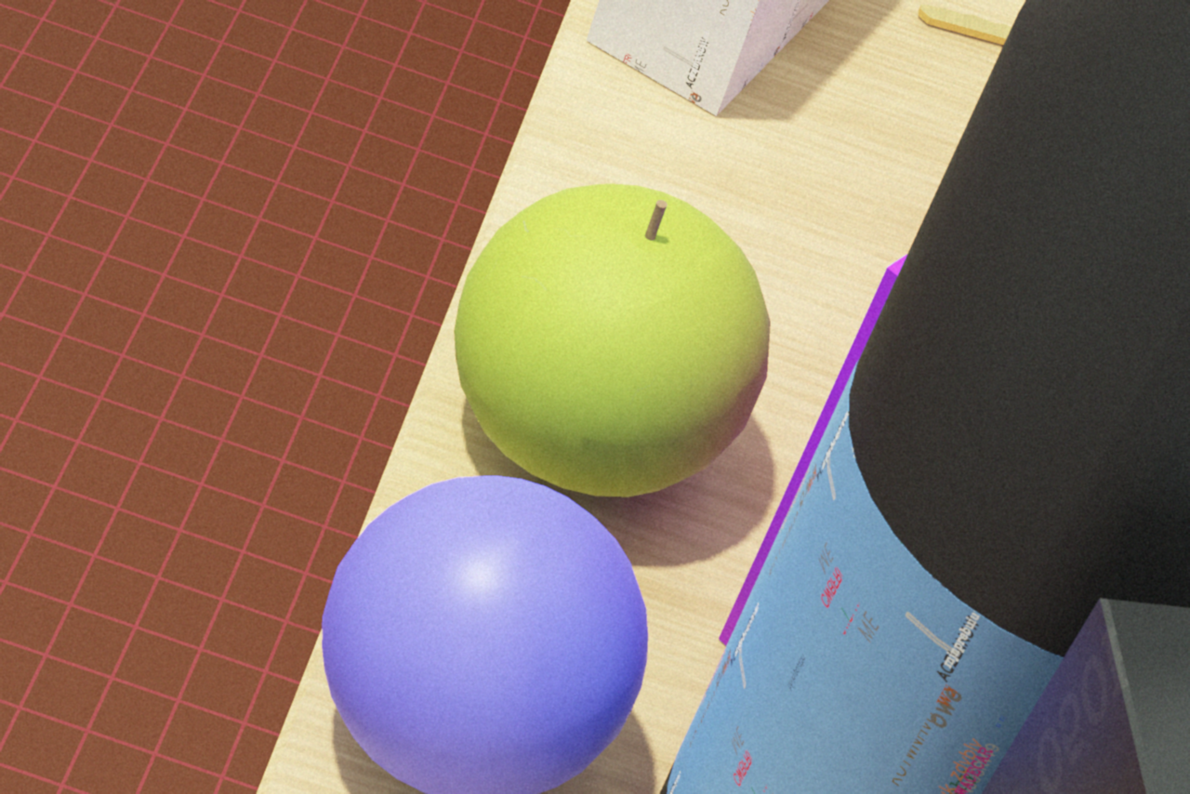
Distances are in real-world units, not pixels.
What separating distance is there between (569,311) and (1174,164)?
23.7 cm

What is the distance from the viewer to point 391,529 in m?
0.55

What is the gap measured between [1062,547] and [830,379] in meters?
0.28

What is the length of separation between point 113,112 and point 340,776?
5.154 ft

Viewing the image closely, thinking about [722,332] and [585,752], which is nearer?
[585,752]

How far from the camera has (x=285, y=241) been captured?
2.03 meters

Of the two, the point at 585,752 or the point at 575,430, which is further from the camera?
the point at 575,430

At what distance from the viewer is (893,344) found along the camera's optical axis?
0.44 metres

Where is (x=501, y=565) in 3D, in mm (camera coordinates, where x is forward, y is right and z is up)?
(533, -18, -33)

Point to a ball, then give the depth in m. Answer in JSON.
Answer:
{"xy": [484, 638], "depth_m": 0.529}

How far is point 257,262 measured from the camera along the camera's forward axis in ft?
6.60

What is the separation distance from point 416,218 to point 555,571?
1.56 meters

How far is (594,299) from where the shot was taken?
59.6 centimetres

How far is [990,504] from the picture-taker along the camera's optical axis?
419mm

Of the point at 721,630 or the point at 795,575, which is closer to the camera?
the point at 795,575

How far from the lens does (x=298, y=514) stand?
1860 mm

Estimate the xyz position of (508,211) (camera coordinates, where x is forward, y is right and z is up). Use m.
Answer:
(0.701, -0.022, 0.047)

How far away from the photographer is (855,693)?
45.9 centimetres
